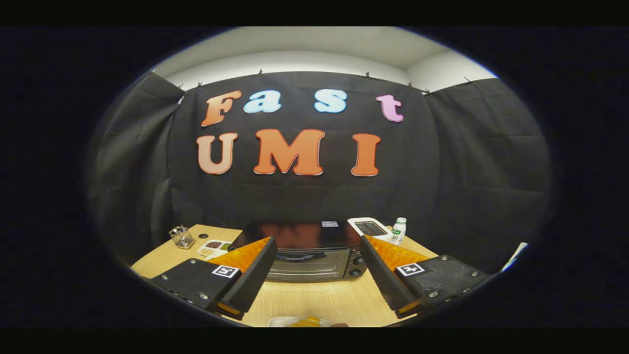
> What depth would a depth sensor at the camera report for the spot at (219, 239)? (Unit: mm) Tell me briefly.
Measured from the camera, the spot at (219, 239) is 638mm away.
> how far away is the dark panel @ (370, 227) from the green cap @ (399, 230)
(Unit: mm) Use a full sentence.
The actual distance between the green cap @ (399, 230) and the dark panel @ (370, 227) is close to 112mm.
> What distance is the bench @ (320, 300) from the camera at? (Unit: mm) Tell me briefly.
The bench @ (320, 300) appears at a camera distance of 314mm.
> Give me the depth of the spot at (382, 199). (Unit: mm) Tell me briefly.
The spot at (382, 199) sits 878mm from the camera.
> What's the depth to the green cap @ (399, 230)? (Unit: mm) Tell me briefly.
Measured from the camera, the green cap @ (399, 230) is 511mm away.
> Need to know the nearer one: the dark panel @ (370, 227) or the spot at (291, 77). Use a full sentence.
In this photo, of the dark panel @ (370, 227) and the spot at (291, 77), the one closer to the camera is the dark panel @ (370, 227).
